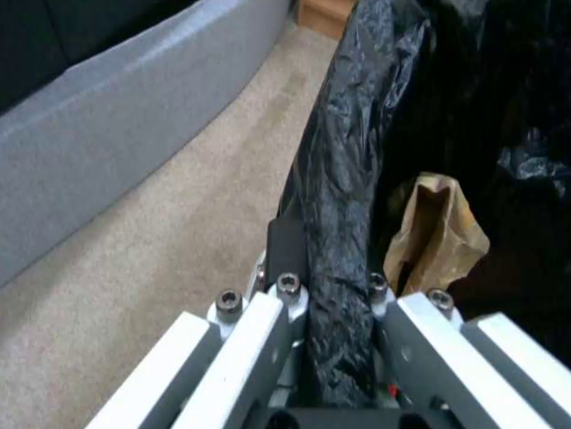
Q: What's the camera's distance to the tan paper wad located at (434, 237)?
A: The tan paper wad located at (434, 237) sits 20.5 cm from the camera.
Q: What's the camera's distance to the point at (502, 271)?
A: The point at (502, 271) sits 21.0 cm from the camera.
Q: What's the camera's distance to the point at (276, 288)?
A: The point at (276, 288) sits 9.6 cm from the camera.
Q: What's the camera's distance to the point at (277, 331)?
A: The point at (277, 331) sits 8.2 cm from the camera.
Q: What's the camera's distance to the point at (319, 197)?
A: The point at (319, 197) sits 10.5 cm from the camera.
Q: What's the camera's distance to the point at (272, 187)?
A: The point at (272, 187) sits 61.5 cm from the camera.
